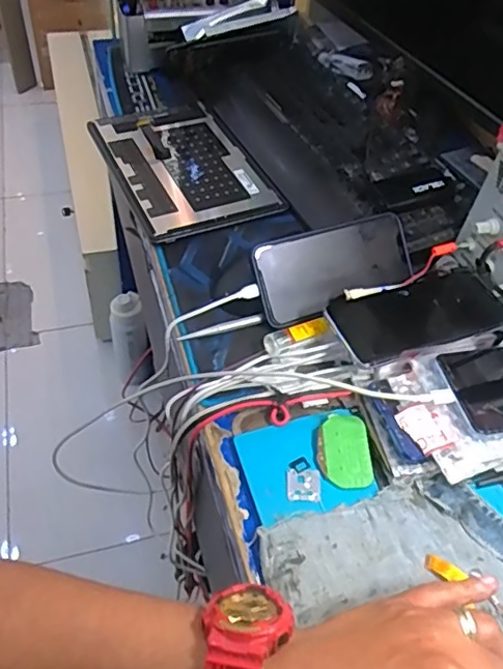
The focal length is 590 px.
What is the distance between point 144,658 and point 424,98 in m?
0.77

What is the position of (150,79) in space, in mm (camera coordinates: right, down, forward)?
(-148, -376, 855)

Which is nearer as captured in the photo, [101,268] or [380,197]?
[380,197]

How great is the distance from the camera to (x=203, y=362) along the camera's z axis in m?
0.53

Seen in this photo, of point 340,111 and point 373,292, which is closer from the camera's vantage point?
point 373,292

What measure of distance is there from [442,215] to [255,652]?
0.48 metres

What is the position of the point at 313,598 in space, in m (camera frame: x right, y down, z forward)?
(0.041, 0.172, 0.398)

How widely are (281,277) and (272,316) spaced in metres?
0.04

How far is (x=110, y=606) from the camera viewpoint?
0.35 meters

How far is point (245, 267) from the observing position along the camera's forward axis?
1.864 feet

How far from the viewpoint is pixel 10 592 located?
347mm

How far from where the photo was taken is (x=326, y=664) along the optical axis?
321mm

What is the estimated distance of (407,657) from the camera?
316 mm

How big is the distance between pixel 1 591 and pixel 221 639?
0.434 ft

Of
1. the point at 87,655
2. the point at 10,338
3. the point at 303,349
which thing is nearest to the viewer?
the point at 87,655

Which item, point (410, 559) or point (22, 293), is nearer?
point (410, 559)

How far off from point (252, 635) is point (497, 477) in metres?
0.24

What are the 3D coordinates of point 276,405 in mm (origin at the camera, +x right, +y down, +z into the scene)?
(20, 58, 489)

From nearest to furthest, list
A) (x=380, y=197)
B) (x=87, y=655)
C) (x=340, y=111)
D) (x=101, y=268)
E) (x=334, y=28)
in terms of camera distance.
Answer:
1. (x=87, y=655)
2. (x=380, y=197)
3. (x=340, y=111)
4. (x=334, y=28)
5. (x=101, y=268)

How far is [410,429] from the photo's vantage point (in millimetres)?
454

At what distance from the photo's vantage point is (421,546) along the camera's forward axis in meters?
0.43

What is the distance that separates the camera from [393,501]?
0.44 metres

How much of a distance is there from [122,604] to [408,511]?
21.1 cm
